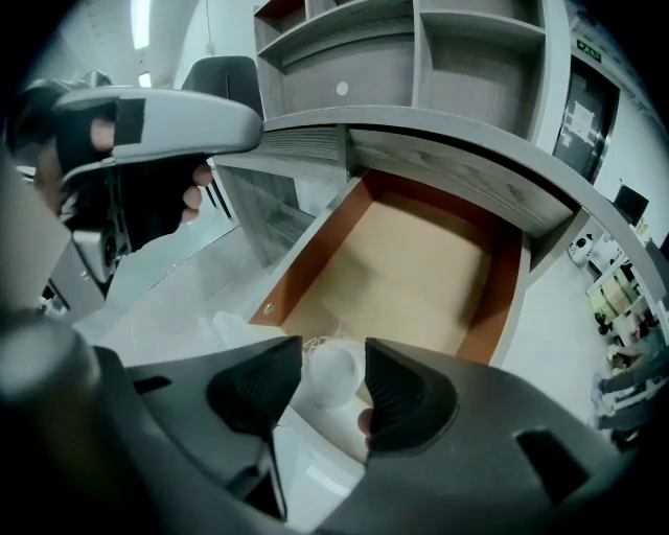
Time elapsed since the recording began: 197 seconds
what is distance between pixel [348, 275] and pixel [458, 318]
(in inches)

5.1

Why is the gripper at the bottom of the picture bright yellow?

It isn't yellow; the gripper is dark grey and black.

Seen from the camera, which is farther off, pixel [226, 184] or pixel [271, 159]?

pixel [226, 184]

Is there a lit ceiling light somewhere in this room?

Yes, at the upper left.

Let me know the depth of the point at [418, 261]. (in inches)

6.5

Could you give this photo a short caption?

Gripper in front of a desk

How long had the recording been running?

It had been running for 197 seconds.

